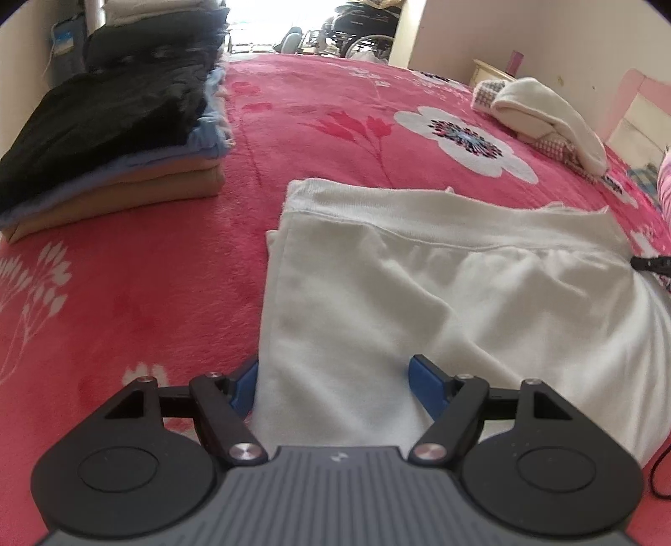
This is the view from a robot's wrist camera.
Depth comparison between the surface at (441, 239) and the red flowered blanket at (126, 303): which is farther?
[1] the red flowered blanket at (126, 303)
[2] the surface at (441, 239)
2
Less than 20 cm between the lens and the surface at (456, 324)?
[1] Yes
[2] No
1
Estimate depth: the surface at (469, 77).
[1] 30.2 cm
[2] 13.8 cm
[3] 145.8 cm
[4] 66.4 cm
3
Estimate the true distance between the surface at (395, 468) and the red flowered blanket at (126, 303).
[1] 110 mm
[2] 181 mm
2
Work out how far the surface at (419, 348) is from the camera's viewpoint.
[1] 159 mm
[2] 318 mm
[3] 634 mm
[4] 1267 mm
1
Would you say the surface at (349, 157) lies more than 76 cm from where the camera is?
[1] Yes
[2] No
2
